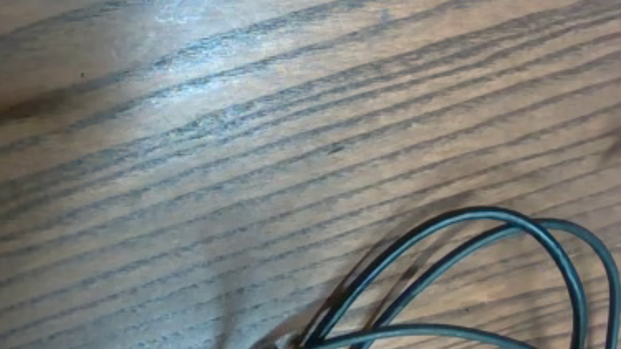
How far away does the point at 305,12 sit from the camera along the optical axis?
0.163 meters

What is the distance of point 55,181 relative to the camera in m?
0.146

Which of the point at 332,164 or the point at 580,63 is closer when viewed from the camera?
the point at 332,164

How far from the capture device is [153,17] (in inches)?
5.81

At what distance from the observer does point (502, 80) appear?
0.192 m

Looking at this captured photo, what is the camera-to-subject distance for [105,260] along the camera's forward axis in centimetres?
15.5

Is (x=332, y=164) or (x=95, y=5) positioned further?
(x=332, y=164)

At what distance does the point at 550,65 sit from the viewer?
19.8 cm

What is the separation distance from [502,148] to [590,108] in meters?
0.040

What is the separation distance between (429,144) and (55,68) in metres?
0.119

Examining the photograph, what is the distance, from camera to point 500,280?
21.1 cm

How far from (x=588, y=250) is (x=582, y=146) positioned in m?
0.045

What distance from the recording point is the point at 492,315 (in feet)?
0.698

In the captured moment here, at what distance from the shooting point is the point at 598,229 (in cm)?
22.3

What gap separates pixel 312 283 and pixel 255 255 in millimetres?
23

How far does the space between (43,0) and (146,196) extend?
0.059m

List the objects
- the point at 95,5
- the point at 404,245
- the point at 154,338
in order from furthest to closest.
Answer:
the point at 404,245 > the point at 154,338 > the point at 95,5

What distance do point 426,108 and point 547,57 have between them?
5.0 centimetres

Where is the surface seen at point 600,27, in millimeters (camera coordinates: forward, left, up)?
(203, -104, 53)

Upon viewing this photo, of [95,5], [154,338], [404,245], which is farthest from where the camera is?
[404,245]

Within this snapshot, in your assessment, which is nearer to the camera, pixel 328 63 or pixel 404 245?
pixel 328 63

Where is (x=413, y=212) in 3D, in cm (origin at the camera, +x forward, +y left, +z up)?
(19.0, -3.5, -1.3)

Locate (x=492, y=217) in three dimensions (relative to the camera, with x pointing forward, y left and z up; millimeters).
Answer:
(200, -66, -16)
